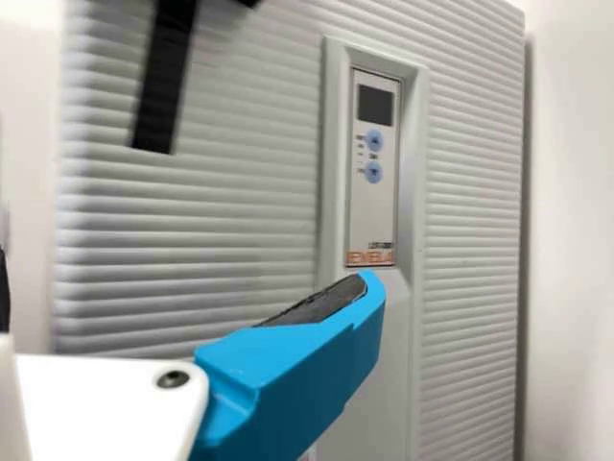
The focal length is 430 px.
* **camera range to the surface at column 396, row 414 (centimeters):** 17.8
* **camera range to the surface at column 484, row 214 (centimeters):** 20.0
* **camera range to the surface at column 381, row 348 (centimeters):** 17.6
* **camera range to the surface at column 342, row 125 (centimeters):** 17.1
